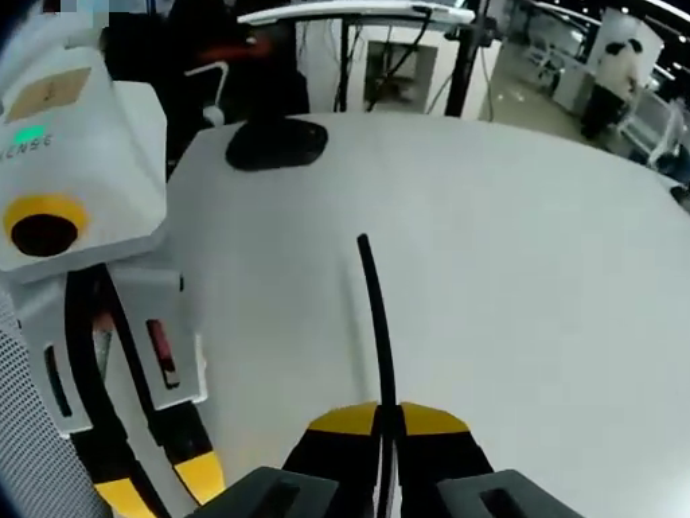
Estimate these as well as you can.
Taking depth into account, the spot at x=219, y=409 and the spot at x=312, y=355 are 63 mm apart.
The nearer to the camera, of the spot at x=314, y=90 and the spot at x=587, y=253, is the spot at x=587, y=253.
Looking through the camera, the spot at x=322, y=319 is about 163 mm away.
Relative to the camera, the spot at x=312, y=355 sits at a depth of 150 mm.
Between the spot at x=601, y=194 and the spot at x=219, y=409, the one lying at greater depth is the spot at x=601, y=194.
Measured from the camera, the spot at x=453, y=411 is 129 mm away.
